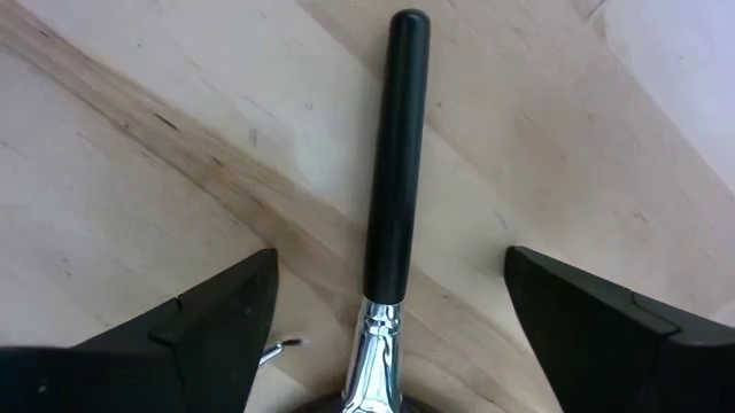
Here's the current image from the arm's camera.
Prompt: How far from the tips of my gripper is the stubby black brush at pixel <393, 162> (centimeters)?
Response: I'd put it at 3.2 cm.

